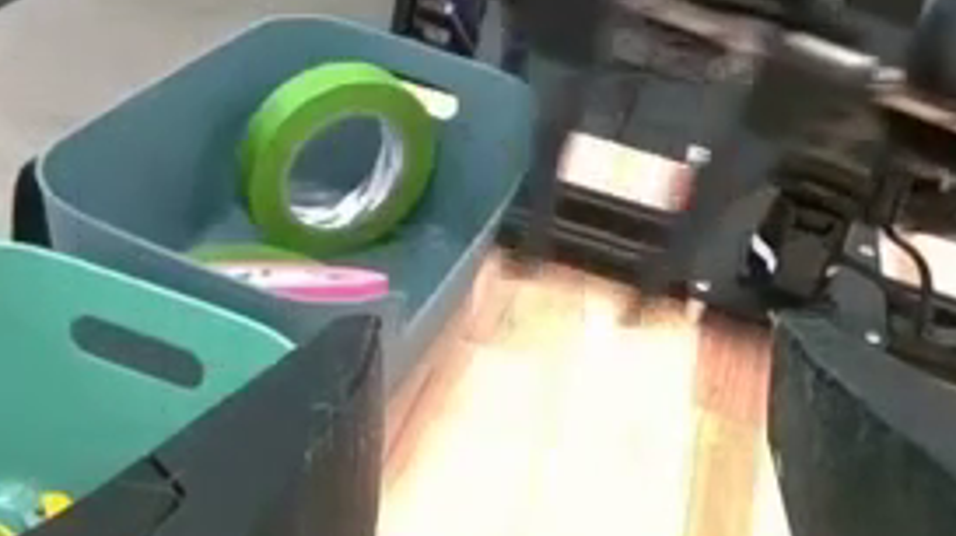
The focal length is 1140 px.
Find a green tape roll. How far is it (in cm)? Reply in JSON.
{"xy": [344, 89], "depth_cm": 63.6}
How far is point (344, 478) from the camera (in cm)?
8.5
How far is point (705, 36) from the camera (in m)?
0.29
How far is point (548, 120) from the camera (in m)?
0.29
